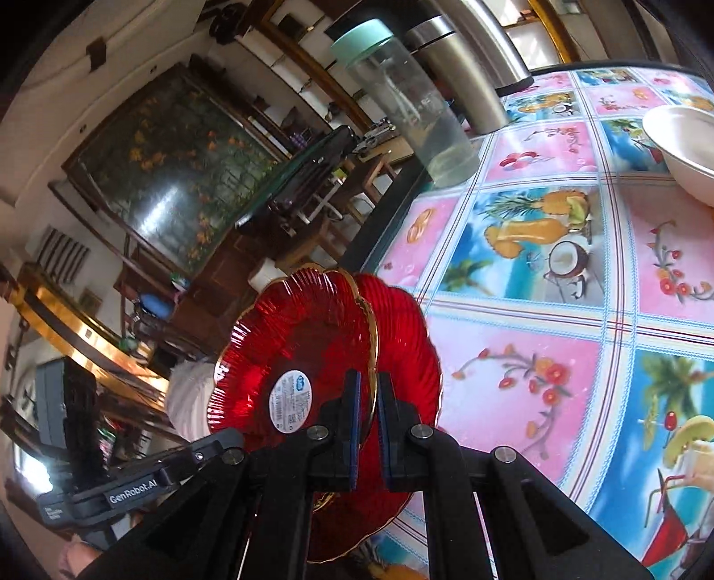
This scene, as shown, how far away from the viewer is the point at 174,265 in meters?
2.255

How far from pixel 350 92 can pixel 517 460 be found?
123.94 inches

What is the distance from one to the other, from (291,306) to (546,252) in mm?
189

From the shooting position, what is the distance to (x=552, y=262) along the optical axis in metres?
0.152

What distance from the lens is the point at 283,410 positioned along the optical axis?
0.550 feet

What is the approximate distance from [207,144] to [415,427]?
11.151 feet

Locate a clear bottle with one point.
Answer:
[415, 112]

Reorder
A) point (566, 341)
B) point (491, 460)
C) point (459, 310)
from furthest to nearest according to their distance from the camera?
point (459, 310)
point (566, 341)
point (491, 460)

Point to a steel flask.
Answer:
[464,76]

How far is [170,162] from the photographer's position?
6.768ft

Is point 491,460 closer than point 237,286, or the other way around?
point 491,460

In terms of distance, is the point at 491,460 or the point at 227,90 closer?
the point at 491,460

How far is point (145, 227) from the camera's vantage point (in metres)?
2.020

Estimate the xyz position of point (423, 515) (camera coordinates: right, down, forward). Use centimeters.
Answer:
(3.2, 11.3, 11.5)

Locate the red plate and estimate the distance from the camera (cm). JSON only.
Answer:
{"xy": [406, 339], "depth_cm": 13.5}

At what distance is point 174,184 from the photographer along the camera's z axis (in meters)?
2.151

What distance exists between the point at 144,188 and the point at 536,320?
319.3 centimetres

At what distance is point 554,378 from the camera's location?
115 mm

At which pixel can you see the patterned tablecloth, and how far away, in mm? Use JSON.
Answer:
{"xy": [536, 402], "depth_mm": 116}

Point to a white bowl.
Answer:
[687, 152]

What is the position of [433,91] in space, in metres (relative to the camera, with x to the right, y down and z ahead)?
(0.070, -0.220, 0.209)

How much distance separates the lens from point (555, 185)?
0.180 meters
